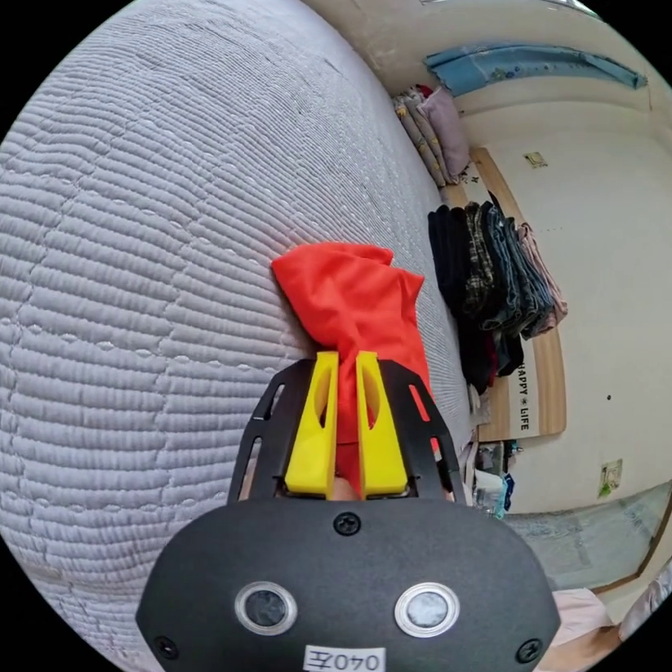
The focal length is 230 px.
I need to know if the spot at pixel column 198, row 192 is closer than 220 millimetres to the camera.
Yep
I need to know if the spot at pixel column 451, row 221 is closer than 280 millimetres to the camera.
Nope
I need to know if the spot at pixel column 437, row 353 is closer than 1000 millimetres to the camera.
Yep
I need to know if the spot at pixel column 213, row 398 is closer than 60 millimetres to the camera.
Nope
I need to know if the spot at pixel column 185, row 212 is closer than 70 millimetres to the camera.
Nope
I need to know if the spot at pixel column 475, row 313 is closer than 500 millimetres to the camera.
Nope
